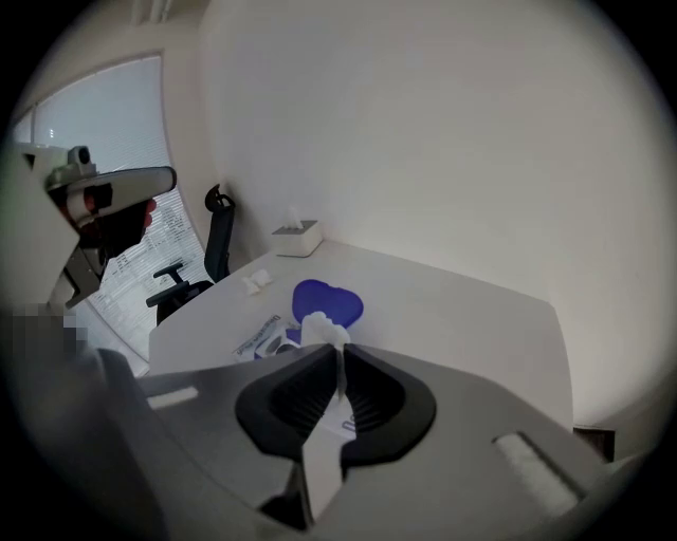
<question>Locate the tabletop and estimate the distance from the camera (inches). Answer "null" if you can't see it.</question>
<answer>column 454, row 308, 9in</answer>
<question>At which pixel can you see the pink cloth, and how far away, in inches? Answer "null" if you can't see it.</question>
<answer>null</answer>
